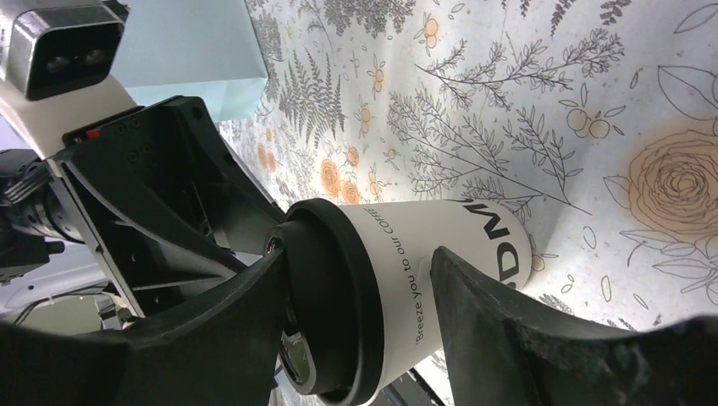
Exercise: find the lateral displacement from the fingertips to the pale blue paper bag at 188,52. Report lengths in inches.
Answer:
Something like 7.9 in to the left.
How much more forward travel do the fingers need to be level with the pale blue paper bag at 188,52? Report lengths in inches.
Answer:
That'd be 12.8 in.
